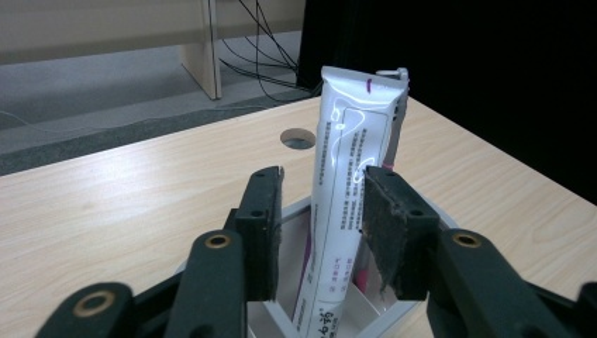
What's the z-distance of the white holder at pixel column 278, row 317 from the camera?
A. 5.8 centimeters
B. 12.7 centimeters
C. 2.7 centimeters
B

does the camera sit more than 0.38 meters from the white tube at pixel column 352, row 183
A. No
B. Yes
A

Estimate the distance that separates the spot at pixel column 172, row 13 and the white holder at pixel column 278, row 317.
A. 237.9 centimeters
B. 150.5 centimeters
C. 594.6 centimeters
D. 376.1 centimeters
B

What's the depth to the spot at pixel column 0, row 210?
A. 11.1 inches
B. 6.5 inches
A

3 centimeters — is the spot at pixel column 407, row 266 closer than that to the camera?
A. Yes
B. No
B

